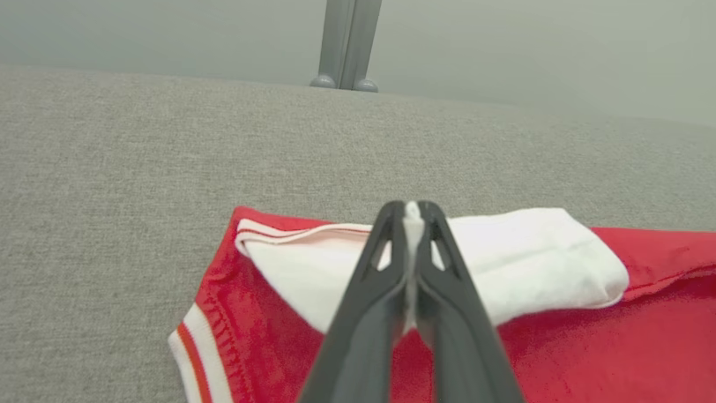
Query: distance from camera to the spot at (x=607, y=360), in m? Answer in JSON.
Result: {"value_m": 0.200}
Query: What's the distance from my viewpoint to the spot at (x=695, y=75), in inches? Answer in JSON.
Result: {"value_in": 31.8}
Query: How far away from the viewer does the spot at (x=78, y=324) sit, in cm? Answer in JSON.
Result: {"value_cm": 17.6}
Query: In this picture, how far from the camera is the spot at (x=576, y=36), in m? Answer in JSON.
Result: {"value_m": 0.702}
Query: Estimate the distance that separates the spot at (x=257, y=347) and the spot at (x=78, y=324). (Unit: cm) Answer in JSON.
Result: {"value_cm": 7.0}
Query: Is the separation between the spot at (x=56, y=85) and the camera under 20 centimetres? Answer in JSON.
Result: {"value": false}
